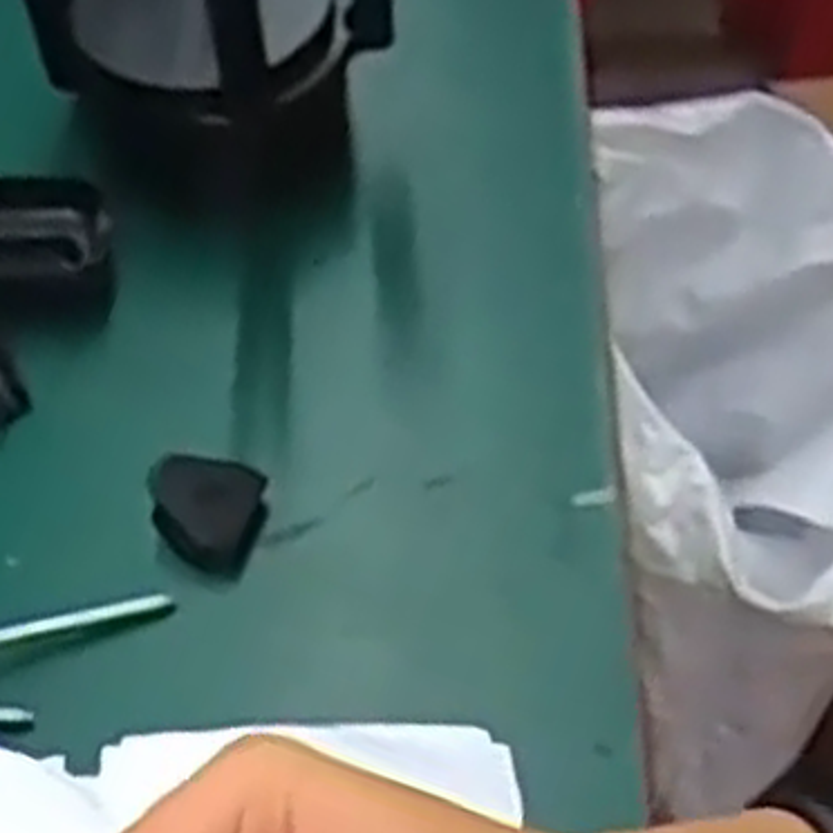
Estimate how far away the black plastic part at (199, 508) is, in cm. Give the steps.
Opposite edges: (210, 457), (210, 576)
True size ≈ 4.1 cm
Size in the image = 576 - 457 = 119 px
Focal length ≈ 1650 px
Depth = focal length × true size / size in the image = 1650 × 4.1 / 119 = 56.8 cm
